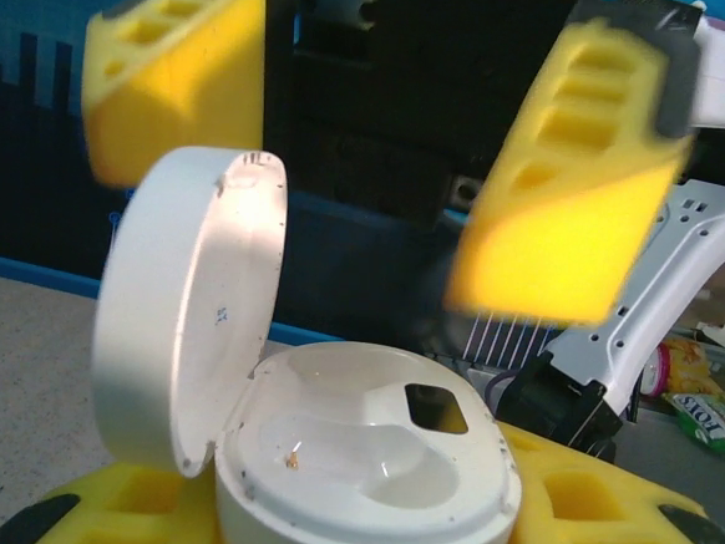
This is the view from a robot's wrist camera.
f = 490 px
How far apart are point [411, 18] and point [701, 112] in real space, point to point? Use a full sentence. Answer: Taking depth into account, point [411, 18] and point [701, 112] are 0.261 meters apart.
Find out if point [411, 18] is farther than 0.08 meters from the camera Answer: Yep.
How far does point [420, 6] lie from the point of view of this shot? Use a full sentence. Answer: Measured from the camera, point [420, 6] is 0.123 meters away.
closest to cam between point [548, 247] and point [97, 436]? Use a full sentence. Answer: Comparing how far point [548, 247] and point [97, 436] are from the camera, the nearer is point [548, 247].
